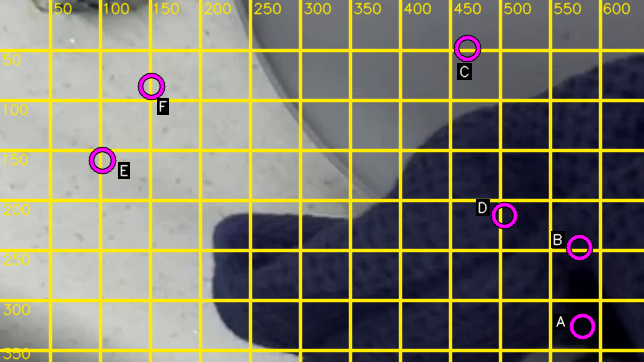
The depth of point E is 36.0 cm.
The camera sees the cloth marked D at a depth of 15.4 cm.
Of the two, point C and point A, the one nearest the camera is point A.
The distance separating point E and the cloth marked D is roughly 23.8 cm.
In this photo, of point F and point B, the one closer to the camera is point B.
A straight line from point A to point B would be 1.4 cm long.
